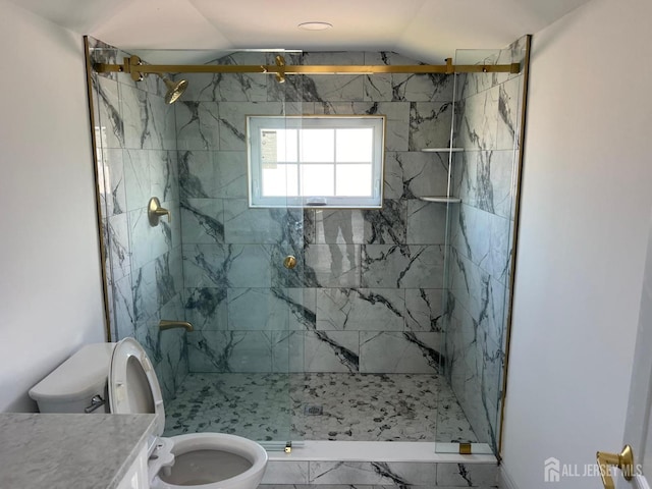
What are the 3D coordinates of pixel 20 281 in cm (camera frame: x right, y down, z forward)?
(-104, 13, 167)

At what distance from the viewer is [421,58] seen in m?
3.23

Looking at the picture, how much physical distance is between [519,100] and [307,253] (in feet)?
5.87

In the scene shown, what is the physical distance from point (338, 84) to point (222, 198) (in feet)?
3.70

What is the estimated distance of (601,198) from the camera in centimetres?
151

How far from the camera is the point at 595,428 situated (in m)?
1.53

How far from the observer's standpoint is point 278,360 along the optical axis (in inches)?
120

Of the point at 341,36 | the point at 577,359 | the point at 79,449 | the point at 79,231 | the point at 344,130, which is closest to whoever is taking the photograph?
the point at 79,449

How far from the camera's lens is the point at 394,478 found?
2.45 m

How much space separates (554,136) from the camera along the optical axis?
1.87 m

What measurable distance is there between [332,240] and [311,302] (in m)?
0.48

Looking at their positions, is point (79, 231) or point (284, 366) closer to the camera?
point (79, 231)

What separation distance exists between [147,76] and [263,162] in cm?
76

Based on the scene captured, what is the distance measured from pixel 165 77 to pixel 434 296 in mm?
2269

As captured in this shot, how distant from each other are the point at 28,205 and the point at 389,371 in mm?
2668

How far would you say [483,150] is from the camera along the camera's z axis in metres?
2.67

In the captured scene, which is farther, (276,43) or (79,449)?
(276,43)

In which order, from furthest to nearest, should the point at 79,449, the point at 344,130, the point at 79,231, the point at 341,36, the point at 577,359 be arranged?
the point at 344,130, the point at 341,36, the point at 79,231, the point at 577,359, the point at 79,449

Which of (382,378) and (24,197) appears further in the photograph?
(382,378)

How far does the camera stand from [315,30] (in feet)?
8.77

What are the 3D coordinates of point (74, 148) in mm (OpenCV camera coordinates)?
(-1050, -402, 2041)

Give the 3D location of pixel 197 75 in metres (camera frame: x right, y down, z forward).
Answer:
(-0.70, -0.92, 2.66)

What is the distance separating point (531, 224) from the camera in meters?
2.09
